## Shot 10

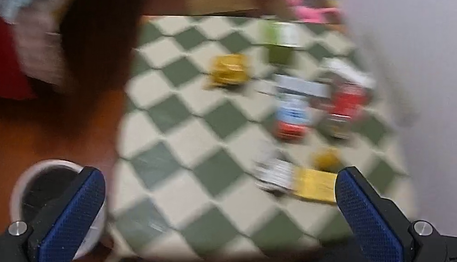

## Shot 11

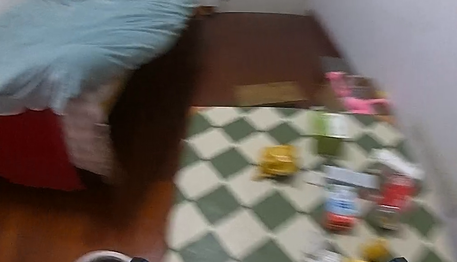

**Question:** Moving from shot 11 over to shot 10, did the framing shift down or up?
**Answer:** Down

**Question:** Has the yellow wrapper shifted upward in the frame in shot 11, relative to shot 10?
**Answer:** No

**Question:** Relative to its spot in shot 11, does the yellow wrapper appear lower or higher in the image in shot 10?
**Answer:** Higher

